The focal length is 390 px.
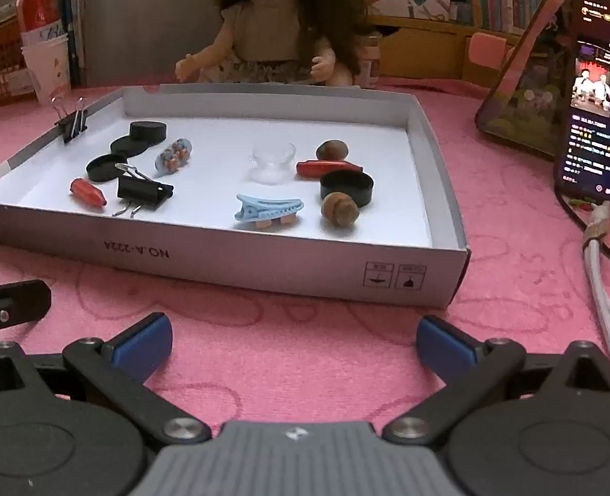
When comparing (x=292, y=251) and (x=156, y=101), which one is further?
(x=156, y=101)

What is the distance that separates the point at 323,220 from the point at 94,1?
52.2 cm

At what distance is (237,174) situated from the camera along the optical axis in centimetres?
27.0

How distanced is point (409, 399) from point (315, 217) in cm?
12.5

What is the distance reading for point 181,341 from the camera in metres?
0.159

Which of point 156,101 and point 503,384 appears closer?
point 503,384

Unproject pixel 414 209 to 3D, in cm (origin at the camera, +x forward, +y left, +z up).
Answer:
(23.8, -7.0, 2.4)

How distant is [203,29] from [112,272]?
413 mm

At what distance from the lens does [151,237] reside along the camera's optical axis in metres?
0.169

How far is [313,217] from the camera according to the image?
23.1cm

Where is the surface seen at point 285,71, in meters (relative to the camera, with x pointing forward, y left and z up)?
(0.413, 0.022, 0.202)

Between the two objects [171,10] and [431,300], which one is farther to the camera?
[171,10]

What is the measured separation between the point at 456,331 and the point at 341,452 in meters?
0.073

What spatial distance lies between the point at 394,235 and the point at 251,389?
121mm

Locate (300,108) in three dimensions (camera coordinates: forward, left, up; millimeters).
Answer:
(346, 4, 130)

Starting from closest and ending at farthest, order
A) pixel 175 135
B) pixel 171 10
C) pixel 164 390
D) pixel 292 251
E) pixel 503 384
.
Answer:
pixel 503 384 → pixel 164 390 → pixel 292 251 → pixel 175 135 → pixel 171 10

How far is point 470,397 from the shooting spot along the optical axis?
66 mm

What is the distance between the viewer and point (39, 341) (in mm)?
150

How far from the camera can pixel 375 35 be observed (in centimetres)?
41.6

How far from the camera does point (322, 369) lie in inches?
5.93

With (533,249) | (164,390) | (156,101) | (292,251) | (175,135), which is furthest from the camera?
(156,101)

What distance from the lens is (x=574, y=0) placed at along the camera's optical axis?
0.211 meters

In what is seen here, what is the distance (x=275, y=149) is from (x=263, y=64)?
181 millimetres
